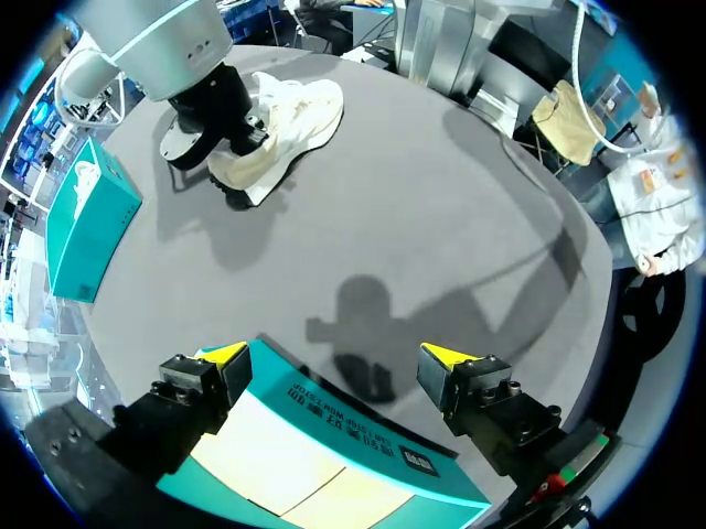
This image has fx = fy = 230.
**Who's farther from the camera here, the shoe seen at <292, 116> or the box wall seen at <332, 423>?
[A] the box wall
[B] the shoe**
B

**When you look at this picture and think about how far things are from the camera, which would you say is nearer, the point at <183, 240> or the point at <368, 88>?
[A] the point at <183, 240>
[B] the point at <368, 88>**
A

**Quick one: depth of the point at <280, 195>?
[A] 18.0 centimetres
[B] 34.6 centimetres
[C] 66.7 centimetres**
B

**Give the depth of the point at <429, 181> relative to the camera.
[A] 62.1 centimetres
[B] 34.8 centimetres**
B

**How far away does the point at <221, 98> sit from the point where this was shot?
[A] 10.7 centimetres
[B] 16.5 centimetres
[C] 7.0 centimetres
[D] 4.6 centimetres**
B

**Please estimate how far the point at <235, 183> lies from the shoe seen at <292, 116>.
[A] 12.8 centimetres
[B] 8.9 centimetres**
A

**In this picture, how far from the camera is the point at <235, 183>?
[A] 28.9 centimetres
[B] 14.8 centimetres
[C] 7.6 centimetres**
A

